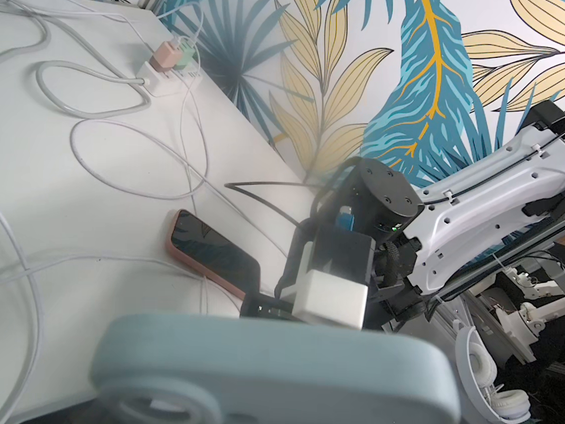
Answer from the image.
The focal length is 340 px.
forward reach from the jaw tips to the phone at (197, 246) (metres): 0.304
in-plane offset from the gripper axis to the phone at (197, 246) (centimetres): left: 9.2; down: 16.6
